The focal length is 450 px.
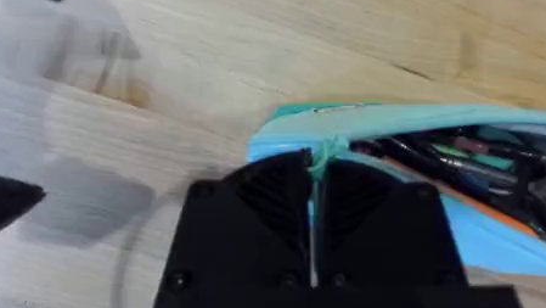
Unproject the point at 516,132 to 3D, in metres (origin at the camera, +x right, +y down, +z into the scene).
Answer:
(0.138, -0.012, 0.242)

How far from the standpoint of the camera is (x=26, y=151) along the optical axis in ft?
1.014

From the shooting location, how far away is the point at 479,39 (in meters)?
0.339

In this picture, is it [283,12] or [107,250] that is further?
[283,12]

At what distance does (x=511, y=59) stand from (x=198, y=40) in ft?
0.806

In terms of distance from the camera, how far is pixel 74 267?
11.96 inches

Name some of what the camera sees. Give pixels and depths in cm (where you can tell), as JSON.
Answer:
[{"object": "bag", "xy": [449, 185]}, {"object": "bench", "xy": [279, 21], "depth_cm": 33.0}]

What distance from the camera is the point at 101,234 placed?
1.007ft

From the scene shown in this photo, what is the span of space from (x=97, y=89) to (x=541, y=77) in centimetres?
33.8

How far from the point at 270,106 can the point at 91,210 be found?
0.453ft

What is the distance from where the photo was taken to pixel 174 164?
0.314 metres

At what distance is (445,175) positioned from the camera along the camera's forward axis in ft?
0.809

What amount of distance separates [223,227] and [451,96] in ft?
0.794

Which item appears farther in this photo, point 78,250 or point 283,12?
point 283,12

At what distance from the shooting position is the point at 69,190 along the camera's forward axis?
0.308 metres

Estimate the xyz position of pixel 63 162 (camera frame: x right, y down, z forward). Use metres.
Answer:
(-0.138, 0.005, 0.310)

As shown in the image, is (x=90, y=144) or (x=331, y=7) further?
(x=331, y=7)

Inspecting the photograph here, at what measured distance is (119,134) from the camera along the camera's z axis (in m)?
0.314
